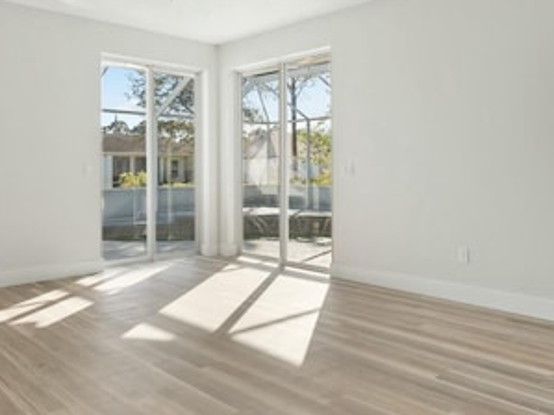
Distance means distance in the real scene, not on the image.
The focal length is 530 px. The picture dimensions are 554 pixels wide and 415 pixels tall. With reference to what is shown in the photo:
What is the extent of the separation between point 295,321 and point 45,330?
188 cm

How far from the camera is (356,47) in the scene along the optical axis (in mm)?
5616

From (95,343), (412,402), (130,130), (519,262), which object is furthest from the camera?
(130,130)

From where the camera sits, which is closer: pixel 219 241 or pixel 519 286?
pixel 519 286

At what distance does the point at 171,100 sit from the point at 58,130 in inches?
69.3

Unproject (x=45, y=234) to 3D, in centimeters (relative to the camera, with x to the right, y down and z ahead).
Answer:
(-244, 28, 531)

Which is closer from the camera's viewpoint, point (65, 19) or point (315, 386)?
point (315, 386)

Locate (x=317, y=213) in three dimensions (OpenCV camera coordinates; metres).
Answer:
(0.42, 0.05, 6.38)

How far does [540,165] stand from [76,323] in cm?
383

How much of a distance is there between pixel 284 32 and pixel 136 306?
11.9 feet

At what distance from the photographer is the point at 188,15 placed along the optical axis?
18.4ft

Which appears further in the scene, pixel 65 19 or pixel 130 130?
pixel 130 130

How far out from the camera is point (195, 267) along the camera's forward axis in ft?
20.5

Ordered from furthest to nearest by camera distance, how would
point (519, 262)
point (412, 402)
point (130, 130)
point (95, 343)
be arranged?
1. point (130, 130)
2. point (519, 262)
3. point (95, 343)
4. point (412, 402)

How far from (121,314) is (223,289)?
47.7 inches

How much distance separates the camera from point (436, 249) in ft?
17.2

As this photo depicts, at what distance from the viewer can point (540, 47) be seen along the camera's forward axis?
15.0 ft

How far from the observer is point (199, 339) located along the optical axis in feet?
12.2

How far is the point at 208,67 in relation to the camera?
6.94m

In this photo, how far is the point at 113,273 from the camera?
5.75 meters

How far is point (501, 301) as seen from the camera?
488cm

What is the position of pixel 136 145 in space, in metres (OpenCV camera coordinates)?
(-1.76, -0.77, 6.35)

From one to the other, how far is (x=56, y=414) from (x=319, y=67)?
4.76m
